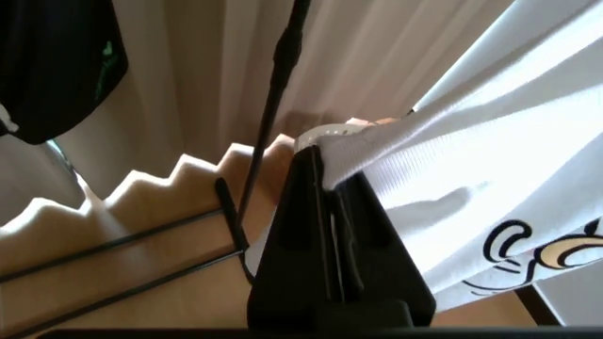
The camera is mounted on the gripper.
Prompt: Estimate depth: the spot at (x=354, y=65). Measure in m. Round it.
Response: about 0.95 meters

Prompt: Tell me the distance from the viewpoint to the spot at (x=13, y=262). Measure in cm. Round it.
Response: about 84 centimeters

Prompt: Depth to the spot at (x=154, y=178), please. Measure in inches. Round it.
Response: about 42 inches

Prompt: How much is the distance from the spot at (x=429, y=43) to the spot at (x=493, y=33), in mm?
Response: about 264 millimeters

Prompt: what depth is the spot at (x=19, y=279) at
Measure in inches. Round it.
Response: about 32 inches

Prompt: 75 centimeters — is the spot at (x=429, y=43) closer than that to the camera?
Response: no

